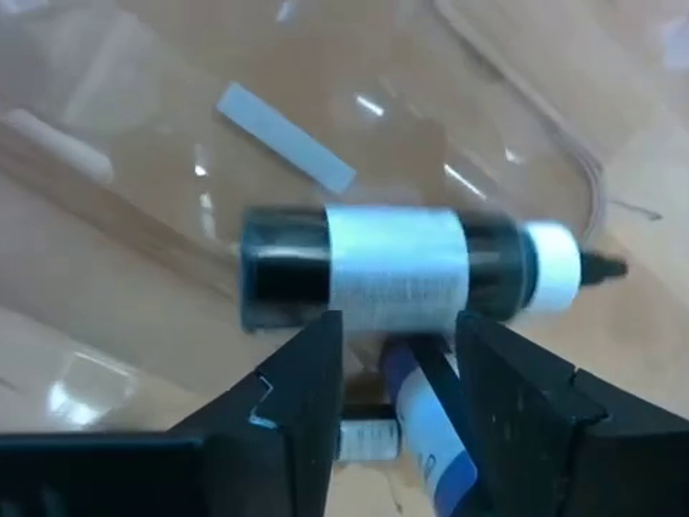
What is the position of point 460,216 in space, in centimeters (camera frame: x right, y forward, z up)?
(3.9, 15.6, 1.4)

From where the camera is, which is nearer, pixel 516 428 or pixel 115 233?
pixel 516 428

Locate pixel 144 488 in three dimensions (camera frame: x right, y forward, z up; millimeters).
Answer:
(-15, 36, -18)

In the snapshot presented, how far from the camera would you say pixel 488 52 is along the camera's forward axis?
0.455 ft

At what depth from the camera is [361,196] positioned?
14.9 centimetres

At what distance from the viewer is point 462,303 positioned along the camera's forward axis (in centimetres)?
13.4

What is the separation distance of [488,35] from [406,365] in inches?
4.10

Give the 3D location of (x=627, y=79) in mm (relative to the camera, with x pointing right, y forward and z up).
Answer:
(93, 148, 58)

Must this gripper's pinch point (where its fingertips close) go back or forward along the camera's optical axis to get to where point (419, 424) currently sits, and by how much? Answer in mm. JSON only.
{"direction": "forward", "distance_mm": 22}

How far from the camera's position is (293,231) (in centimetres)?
12.8

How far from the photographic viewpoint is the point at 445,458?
11.5 cm

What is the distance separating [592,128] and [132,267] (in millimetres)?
155

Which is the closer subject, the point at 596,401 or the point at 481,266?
the point at 596,401

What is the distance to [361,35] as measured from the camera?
0.133m

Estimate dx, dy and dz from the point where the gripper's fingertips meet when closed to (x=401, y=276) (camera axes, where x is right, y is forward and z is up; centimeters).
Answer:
(0.0, 2.1, 1.4)

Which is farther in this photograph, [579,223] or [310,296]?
[579,223]

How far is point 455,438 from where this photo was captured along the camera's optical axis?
4.61 inches

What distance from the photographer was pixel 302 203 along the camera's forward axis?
0.483 feet

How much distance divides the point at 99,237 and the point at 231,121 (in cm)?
5.3

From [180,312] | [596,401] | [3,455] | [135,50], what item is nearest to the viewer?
[3,455]

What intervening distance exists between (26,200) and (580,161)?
172 mm

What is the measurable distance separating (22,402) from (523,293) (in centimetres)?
16.4

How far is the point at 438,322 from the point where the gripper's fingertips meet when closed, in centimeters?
3.2

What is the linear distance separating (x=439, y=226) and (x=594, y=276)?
6.6 cm

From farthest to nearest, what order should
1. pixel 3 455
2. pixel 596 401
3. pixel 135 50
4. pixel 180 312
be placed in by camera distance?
pixel 180 312, pixel 135 50, pixel 596 401, pixel 3 455

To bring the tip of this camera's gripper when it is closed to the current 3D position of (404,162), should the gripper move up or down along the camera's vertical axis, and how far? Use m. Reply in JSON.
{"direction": "up", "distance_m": 0.049}

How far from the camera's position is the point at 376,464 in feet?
0.621
